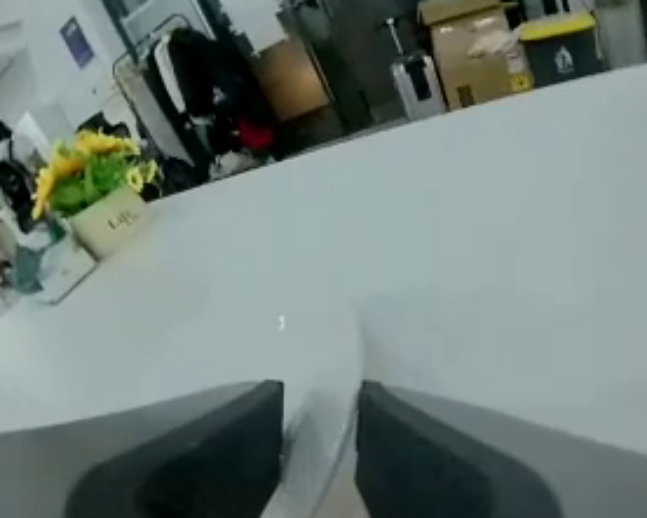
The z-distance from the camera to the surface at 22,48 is 2.66 m.
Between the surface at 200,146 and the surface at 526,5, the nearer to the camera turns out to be the surface at 526,5.
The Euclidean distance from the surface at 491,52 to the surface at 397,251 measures 1.90 m.
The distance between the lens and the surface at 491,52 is 1.57 m.
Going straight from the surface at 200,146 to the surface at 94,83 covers 1.24 m.
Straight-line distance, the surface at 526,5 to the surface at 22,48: 4.79 m.
